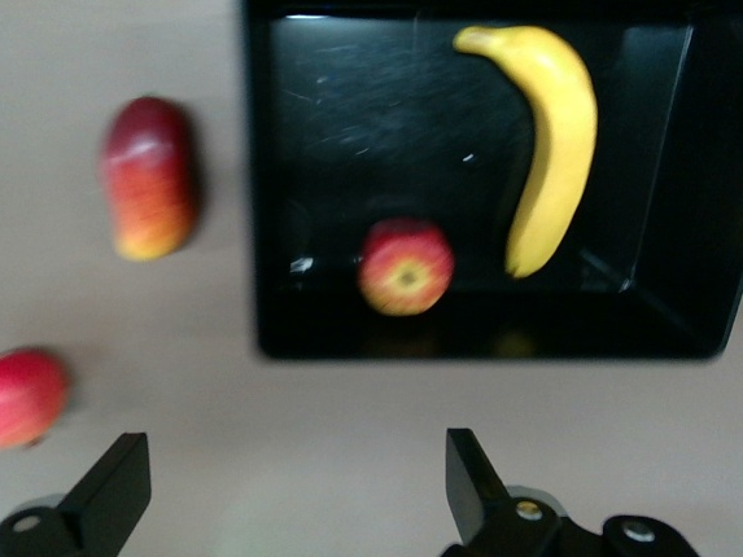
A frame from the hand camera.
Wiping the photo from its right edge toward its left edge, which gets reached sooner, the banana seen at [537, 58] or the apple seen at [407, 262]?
The banana
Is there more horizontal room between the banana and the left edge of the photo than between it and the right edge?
Yes
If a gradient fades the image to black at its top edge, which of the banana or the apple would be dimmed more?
The banana
